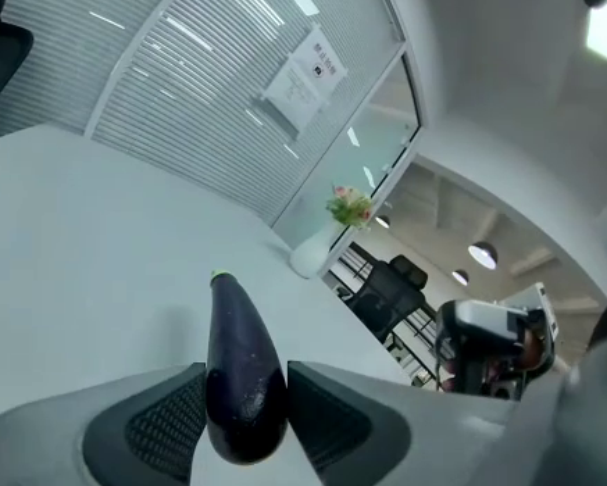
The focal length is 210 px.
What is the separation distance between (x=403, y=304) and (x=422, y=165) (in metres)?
1.562

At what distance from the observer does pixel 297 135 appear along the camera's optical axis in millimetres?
1140

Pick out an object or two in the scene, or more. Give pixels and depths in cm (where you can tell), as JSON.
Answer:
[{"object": "eggplant", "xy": [242, 360], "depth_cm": 9.7}, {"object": "tabletop", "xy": [17, 270]}]

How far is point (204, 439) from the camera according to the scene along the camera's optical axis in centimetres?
11.2

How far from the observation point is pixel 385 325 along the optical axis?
1677 mm

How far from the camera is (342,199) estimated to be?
62.8 cm

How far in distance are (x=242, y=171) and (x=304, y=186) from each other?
0.489 m

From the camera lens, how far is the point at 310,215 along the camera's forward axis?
64.64 inches

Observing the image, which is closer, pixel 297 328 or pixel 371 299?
pixel 297 328

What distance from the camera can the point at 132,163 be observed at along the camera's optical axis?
557 millimetres

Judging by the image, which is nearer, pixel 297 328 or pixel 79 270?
pixel 79 270

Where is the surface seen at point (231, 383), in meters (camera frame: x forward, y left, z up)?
(0.087, 0.034, -0.072)

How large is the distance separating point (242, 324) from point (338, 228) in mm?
579

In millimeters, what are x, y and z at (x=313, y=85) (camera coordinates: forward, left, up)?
(1003, -86, 832)

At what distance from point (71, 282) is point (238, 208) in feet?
2.773

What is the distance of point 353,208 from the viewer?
620 millimetres

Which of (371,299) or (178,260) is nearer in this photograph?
(178,260)

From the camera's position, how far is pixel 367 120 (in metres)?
1.511
